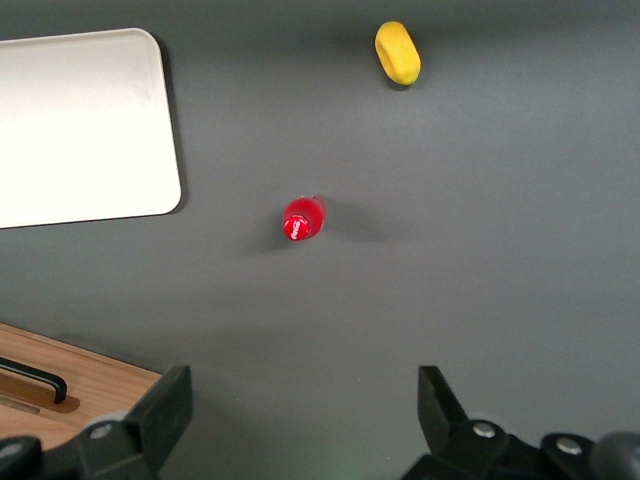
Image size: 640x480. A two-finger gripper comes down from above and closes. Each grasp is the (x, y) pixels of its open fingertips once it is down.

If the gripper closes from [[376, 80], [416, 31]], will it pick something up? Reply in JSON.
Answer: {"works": true}

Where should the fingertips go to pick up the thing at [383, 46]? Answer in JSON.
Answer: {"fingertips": [[375, 67], [417, 44]]}

